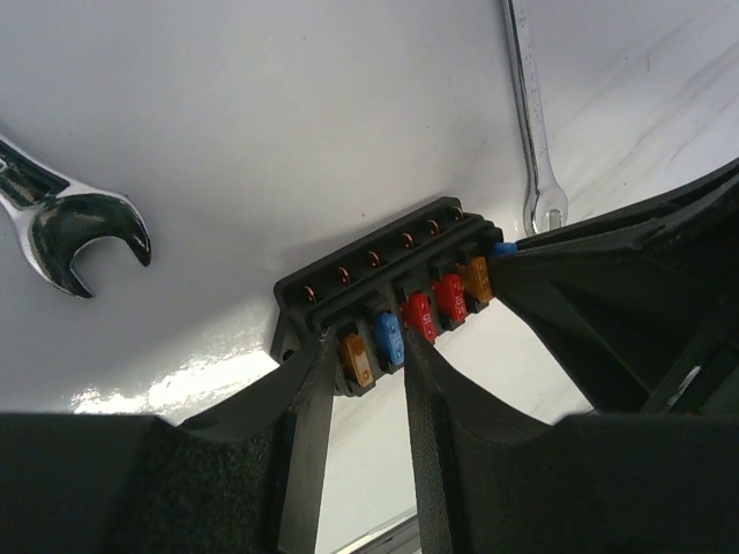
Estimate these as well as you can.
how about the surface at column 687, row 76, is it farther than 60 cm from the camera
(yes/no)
no

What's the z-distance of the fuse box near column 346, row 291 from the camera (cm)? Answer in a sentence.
Along the camera's viewing axis, the fuse box near column 346, row 291 is 16.5 cm out.

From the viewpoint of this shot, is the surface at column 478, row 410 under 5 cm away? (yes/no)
no

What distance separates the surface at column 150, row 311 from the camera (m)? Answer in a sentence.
The distance from the camera to the surface at column 150, row 311 is 0.147 m.

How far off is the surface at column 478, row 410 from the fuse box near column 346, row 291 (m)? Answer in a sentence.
The distance of the fuse box near column 346, row 291 from the surface at column 478, row 410 is about 0.090 m.

